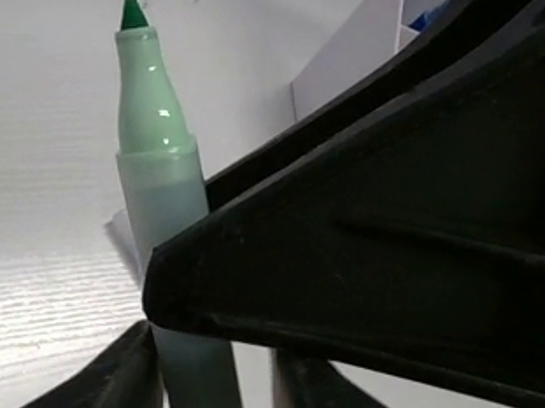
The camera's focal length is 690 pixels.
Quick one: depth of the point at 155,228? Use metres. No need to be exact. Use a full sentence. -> The point at 155,228 lies at roughly 0.12 m from the camera.
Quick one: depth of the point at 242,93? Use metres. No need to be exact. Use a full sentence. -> The point at 242,93 lies at roughly 0.49 m from the camera.
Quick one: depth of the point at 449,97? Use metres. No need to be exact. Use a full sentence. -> The point at 449,97 lies at roughly 0.11 m from the camera.
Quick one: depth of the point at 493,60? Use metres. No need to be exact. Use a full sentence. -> The point at 493,60 lies at roughly 0.11 m from the camera.
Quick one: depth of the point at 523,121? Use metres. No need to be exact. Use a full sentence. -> The point at 523,121 lies at roughly 0.11 m from the camera.
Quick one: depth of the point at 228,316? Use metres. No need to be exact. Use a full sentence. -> The point at 228,316 lies at roughly 0.11 m from the camera.
